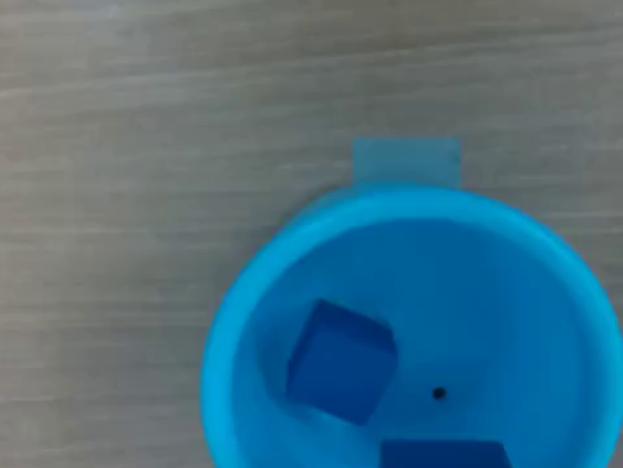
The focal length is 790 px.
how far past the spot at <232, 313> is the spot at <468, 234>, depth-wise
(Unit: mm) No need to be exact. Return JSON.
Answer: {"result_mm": 57}
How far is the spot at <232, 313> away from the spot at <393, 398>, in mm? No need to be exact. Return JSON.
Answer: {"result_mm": 96}
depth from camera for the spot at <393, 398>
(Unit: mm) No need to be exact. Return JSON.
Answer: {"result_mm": 258}
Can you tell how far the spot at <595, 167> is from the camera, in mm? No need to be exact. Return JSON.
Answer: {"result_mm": 250}
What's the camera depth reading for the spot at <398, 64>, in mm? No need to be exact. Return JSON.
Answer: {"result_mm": 242}
